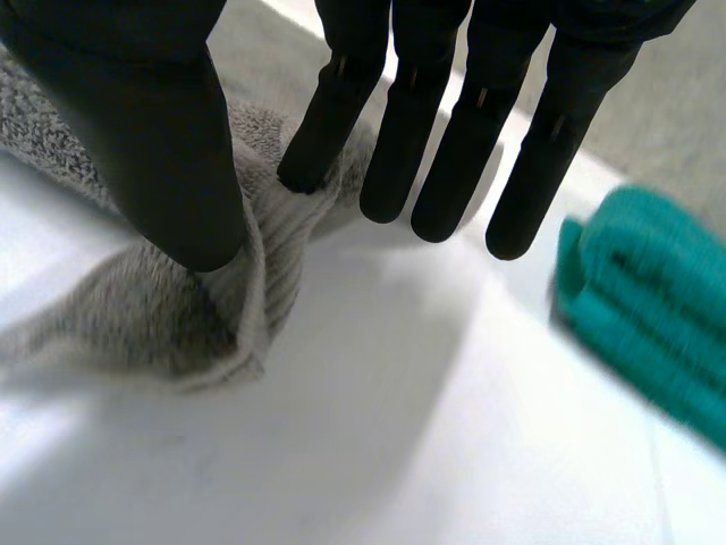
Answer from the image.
Looking through the camera, point x=244, y=411 is about 13 cm away.
Looking at point x=83, y=510 and point x=548, y=362, what sits nearer the lens is point x=83, y=510.
Depth comparison of point x=125, y=407 and point x=23, y=167: the farther is point x=23, y=167.
The 3D distance between point x=244, y=411 and point x=83, y=510 comes to 4 cm.
The camera is separated from point x=568, y=514 by 15 cm.
Along the camera's viewing axis, point x=246, y=392 is 14 cm out.
The estimated distance from point x=246, y=392 to point x=23, y=167 is 12 cm.
